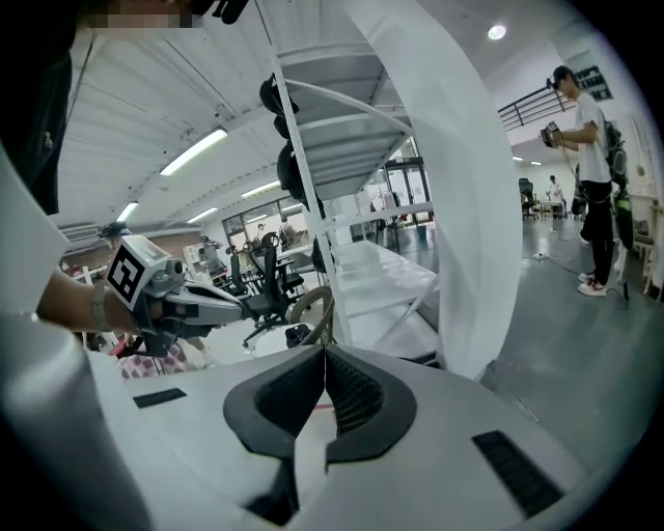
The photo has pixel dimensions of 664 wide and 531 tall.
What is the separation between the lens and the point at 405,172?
3934mm

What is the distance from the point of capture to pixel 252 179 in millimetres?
3299

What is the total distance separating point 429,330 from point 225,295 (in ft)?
3.799

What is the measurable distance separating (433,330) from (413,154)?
5.070 m

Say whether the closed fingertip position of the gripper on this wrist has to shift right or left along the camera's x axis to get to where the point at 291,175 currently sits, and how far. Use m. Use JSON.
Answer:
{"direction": "left", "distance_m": 0.135}

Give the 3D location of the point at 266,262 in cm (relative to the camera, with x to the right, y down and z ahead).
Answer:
(-62.5, -3.2, 149.1)

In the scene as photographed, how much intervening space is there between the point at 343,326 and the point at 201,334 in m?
0.561

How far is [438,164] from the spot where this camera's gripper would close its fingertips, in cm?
58.3

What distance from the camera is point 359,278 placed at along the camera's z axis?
105.6 cm

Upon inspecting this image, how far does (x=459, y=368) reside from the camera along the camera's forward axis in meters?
0.473

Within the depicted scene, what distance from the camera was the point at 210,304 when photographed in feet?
0.546

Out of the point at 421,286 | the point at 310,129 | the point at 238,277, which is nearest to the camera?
the point at 310,129

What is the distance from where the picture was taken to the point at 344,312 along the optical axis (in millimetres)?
644

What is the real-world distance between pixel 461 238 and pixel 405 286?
428 mm

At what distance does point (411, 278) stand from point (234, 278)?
236.4cm

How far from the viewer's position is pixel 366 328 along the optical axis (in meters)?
1.187

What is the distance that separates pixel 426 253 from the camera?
6.876 feet

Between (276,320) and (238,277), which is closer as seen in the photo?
(276,320)

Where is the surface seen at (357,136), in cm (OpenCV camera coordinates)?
(13.8, -64.5, 64.7)

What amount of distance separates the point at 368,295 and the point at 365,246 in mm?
1235

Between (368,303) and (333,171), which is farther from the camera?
(333,171)

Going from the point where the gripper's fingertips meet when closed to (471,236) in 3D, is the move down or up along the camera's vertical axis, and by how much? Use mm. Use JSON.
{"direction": "up", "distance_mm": 136}

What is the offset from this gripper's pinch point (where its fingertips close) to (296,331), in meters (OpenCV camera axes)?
(-0.202, 0.356, 0.829)

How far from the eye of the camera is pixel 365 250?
173.0 cm

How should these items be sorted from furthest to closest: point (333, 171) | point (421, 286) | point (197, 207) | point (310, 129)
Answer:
point (197, 207)
point (333, 171)
point (421, 286)
point (310, 129)

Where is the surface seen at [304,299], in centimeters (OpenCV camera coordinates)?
(-17.8, 23.5, 109.7)

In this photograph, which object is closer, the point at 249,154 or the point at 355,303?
the point at 355,303
